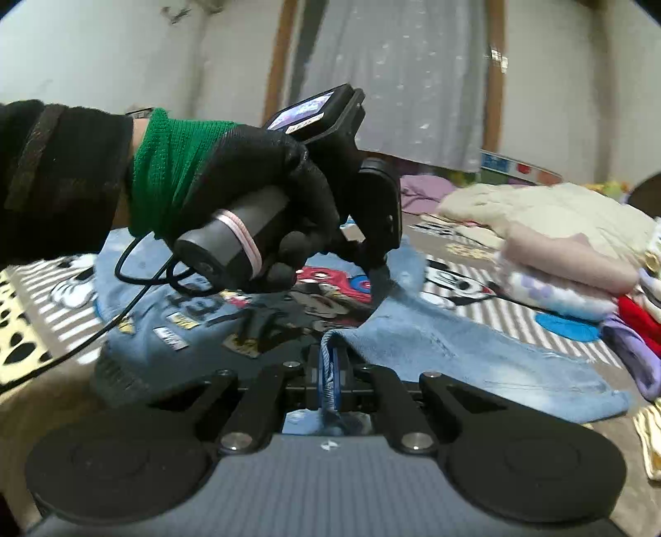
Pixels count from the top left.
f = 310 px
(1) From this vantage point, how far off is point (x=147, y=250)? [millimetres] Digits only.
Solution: 381
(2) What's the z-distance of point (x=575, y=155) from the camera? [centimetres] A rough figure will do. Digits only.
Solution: 125
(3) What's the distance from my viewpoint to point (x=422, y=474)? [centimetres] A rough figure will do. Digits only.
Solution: 5
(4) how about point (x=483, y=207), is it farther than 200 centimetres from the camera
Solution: No.
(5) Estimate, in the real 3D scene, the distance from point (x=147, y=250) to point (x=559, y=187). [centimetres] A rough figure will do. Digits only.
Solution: 115
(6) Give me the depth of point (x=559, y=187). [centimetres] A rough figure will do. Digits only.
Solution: 79
